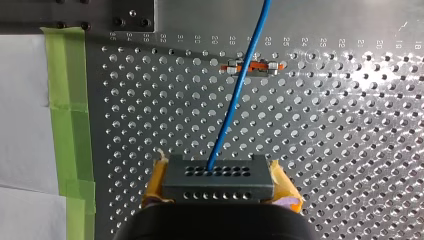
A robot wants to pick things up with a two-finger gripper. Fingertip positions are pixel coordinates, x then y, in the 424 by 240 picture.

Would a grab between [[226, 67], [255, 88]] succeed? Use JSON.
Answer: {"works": true}

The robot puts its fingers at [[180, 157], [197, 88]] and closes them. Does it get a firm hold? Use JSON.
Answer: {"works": false, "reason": "misses"}

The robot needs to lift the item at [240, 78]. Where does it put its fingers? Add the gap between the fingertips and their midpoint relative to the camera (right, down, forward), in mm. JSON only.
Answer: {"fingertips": [[217, 79], [259, 91]], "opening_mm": 26, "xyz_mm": [15, -26, 180]}

